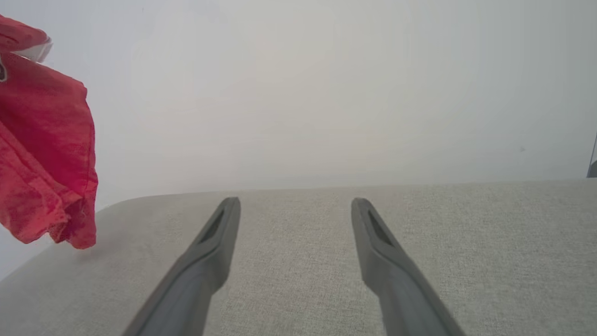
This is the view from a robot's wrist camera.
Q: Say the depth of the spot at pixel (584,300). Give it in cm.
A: About 19.3 cm.
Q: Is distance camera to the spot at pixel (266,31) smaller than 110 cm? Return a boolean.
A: True
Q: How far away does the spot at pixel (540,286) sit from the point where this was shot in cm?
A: About 20.9 cm.
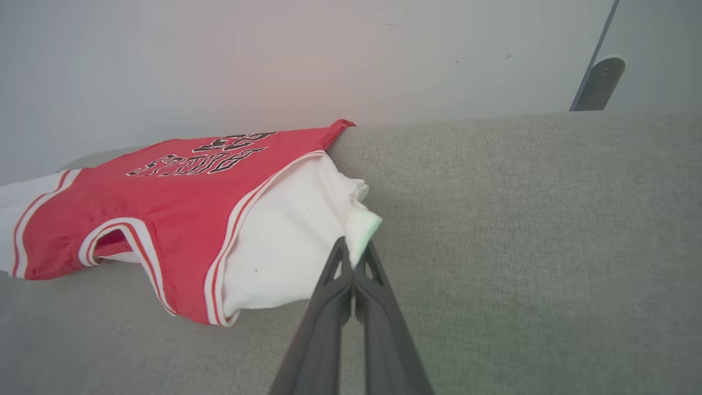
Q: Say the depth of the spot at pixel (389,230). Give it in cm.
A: About 21.1 cm.
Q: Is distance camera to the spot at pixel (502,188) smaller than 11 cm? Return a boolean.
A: False
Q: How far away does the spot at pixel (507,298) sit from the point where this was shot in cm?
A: About 16.7 cm.
